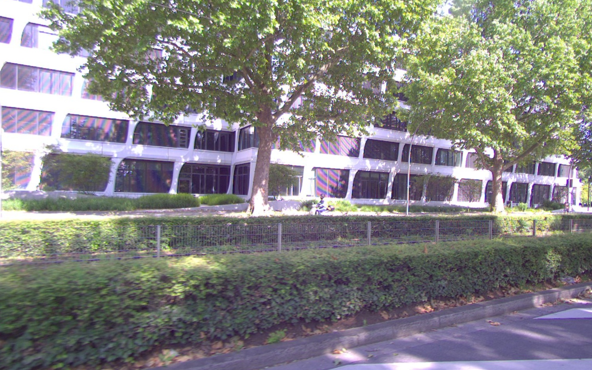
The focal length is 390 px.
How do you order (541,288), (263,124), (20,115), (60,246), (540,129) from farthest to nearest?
(540,129) > (20,115) > (263,124) > (60,246) > (541,288)

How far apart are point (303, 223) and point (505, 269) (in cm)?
712

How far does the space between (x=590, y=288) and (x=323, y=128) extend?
22350 millimetres

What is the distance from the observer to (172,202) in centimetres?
2862

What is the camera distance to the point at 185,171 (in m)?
40.2

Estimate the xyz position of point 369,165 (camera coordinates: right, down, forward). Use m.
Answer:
(8.45, -2.10, 43.91)

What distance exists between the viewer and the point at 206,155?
40.8 metres

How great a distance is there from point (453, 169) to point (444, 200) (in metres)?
11.9

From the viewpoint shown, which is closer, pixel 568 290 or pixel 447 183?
pixel 568 290

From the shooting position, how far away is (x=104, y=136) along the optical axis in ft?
120

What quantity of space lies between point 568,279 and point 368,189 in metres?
37.5

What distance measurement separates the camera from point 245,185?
126 ft

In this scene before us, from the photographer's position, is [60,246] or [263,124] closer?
[60,246]

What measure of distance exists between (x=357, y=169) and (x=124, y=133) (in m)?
24.1

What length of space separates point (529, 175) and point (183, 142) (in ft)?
170

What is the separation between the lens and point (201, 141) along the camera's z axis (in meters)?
40.9

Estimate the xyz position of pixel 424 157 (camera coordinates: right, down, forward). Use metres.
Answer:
(16.35, -3.32, 48.50)

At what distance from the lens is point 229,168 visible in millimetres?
42035

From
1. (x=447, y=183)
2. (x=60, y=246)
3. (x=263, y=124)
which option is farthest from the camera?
(x=447, y=183)

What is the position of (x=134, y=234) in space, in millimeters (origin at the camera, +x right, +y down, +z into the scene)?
(-4142, 1213, 10007)

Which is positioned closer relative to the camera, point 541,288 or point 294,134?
point 541,288

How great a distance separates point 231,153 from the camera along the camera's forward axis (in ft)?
137

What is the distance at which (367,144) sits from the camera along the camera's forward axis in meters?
44.5
